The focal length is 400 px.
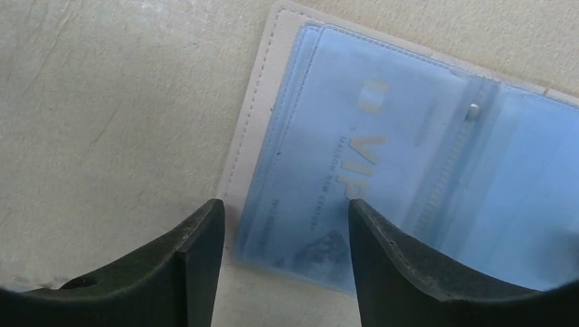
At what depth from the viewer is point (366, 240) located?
116 mm

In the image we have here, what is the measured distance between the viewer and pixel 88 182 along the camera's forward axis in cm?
16.4

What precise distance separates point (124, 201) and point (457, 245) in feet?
0.448

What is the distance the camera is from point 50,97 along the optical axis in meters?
0.157

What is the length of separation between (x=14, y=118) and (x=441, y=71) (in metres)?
0.166

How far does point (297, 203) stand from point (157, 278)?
8.8 cm

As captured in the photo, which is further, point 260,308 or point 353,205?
point 260,308

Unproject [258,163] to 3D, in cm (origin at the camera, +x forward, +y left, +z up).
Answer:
(15.8, 1.2, 0.0)

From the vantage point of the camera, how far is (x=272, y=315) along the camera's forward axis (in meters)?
0.174

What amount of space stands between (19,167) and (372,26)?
0.151 metres

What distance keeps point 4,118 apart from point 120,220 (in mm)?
61

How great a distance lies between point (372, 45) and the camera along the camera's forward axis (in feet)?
0.477

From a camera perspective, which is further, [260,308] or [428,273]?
[260,308]

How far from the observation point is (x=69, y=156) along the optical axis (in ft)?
0.532

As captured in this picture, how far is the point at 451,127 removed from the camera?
0.150 m

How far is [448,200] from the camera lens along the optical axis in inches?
6.16

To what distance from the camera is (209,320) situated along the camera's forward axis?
12.2 centimetres

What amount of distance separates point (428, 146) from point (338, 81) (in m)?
0.042

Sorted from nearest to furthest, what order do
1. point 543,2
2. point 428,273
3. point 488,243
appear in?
point 428,273, point 543,2, point 488,243

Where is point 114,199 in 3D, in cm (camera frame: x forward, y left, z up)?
(16.5, 7.2, -1.5)

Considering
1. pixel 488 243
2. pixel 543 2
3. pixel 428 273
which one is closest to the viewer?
pixel 428 273

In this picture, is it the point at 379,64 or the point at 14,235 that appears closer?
the point at 379,64

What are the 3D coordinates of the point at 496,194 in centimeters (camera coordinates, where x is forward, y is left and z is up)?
(15.5, -8.0, -1.2)
